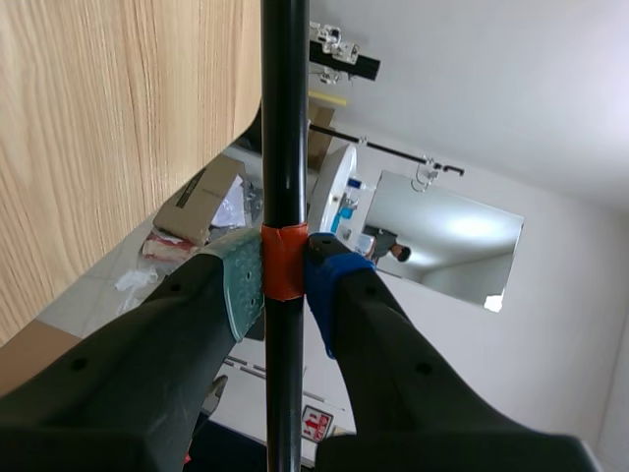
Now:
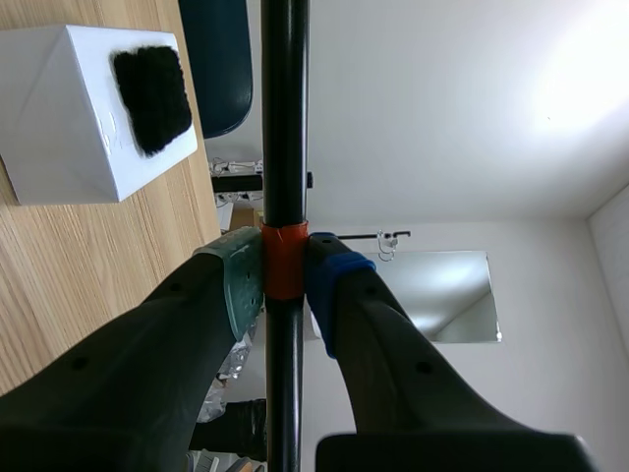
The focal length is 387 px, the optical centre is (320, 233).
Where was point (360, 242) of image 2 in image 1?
[399, 161]
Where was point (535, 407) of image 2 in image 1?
[502, 382]
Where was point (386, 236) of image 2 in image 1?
[436, 166]
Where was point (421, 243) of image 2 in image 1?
[463, 185]
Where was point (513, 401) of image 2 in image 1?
[484, 369]
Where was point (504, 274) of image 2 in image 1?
[532, 249]
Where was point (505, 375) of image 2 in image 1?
[488, 343]
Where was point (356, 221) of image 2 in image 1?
[402, 137]
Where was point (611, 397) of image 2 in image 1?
[579, 399]
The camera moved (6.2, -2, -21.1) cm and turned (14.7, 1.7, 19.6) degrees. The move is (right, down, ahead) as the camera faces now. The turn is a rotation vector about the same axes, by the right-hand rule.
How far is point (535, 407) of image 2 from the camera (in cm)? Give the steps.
Same point in image 1: (502, 382)
Lens distortion: small
Corrected for the turn = (502, 382) rotated by (-14.7, -1.7, -19.6) degrees = (570, 425)
Shift in x = 570 - 535 = 35 px
Pixels from centre = 570 - 320 = 250 px
Depth = (focal length · move right - pixels from centre · move ahead) / shift = (387 · 6.2 - 250 · (-21.1)) / 35 = (2399.4 - (-5275)) / 35 = 7674.4 / 35 = 219.3 cm
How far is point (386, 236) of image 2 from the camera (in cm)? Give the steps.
Same point in image 1: (436, 166)
Lens distortion: small
Corrected for the turn = (436, 166) rotated by (-14.7, -1.7, -19.6) degrees = (410, 232)
Shift in x = 410 - 386 = 24 px
Pixels from centre = 410 - 320 = 90 px
Depth = (focal length · move right - pixels from centre · move ahead) / shift = (387 · 6.2 - 90 · (-21.1)) / 24 = (2399.4 - (-1899)) / 24 = 4298.4 / 24 = 179.1 cm
